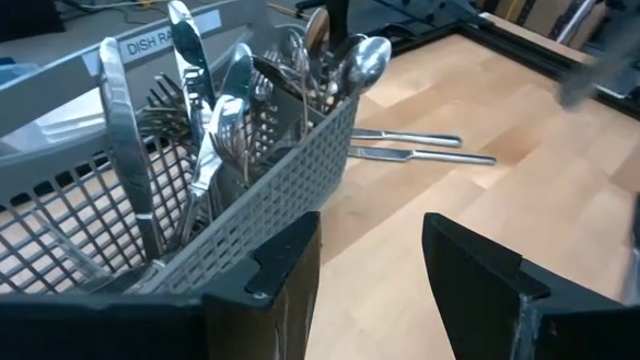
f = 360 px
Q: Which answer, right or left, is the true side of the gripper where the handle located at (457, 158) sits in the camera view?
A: Right
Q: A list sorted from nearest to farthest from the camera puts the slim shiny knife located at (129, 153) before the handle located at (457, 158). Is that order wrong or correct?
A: Correct
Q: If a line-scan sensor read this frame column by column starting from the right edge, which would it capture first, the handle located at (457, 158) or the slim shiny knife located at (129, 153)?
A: The handle
